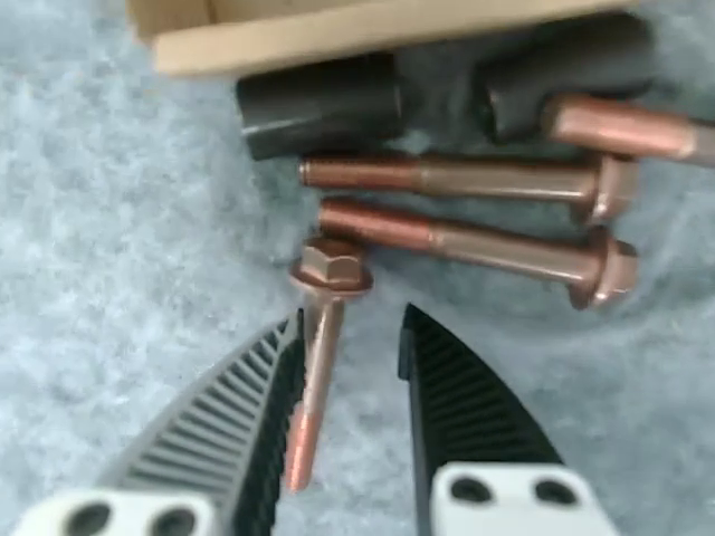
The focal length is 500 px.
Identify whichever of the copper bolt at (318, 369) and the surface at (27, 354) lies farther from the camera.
That would be the surface at (27, 354).

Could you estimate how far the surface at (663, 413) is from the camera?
Depth: 13.8 centimetres.

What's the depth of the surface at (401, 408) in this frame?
Its depth is about 14.6 centimetres.

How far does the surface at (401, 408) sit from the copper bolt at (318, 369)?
The distance is about 3.2 centimetres.

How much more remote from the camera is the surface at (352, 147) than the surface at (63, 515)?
By about 5.3 centimetres.

